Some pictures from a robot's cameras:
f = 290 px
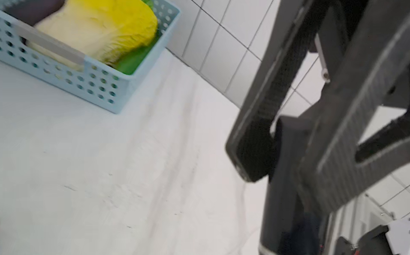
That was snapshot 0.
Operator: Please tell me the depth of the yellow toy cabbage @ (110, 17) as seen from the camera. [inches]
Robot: The yellow toy cabbage @ (110, 17) sits about 21.4 inches away.
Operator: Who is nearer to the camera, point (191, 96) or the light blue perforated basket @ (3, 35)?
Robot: the light blue perforated basket @ (3, 35)
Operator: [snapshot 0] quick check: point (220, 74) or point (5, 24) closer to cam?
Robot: The closer one is point (5, 24).
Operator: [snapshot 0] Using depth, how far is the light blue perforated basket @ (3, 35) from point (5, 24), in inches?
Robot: I'd say 0.7 inches.
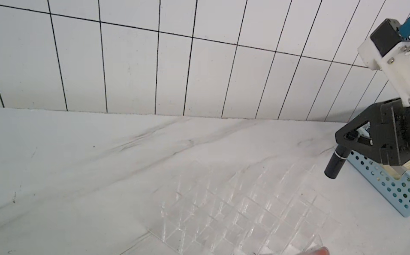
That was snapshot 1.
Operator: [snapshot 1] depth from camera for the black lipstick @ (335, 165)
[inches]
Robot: 12.8 inches or so.
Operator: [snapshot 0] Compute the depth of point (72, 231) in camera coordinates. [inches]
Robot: About 14.7 inches.
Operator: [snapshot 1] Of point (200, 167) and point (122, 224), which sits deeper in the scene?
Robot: Looks like point (200, 167).
